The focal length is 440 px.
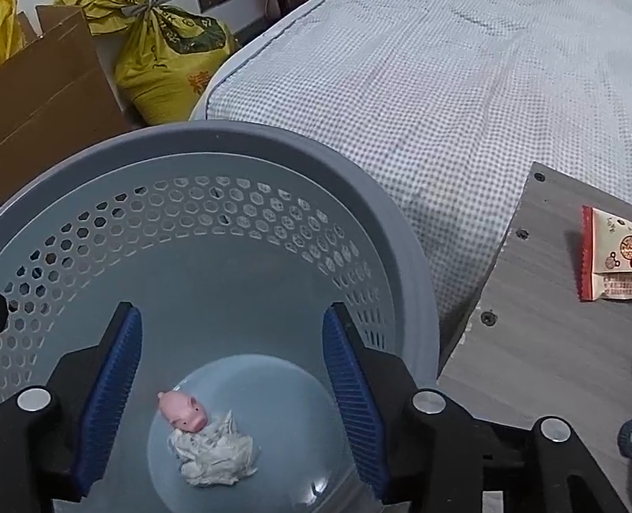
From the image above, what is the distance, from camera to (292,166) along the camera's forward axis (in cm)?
24.0

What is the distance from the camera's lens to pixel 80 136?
0.900 m

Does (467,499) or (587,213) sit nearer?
(467,499)

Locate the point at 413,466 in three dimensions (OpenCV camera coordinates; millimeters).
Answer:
(19, 38, 73)

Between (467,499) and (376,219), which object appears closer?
(467,499)

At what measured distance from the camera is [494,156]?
393mm

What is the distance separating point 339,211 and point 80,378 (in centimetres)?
16.7

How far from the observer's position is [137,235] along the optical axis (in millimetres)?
300

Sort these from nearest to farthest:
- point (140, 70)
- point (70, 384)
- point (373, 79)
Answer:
point (70, 384) → point (373, 79) → point (140, 70)

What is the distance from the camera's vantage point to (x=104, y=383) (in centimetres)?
8.4

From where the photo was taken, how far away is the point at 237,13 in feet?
4.908

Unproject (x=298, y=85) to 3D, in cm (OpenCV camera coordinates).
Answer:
(-1.6, -19.5, 48.2)

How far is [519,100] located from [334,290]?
0.330 m

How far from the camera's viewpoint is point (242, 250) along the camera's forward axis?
319 mm

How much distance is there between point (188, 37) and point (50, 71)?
0.464 metres

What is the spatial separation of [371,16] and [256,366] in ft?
1.657

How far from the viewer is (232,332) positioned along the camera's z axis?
386 mm

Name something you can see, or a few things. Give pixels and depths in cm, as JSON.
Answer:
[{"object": "grey perforated trash bin", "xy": [56, 191], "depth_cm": 24.5}, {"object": "crumpled paper wad", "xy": [215, 454], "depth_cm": 34.2}, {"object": "bed", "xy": [553, 47], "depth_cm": 50.6}, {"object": "wooden bedside table", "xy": [553, 342], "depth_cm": 18.8}, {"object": "small pink pig toy", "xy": [183, 409], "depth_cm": 38.2}]
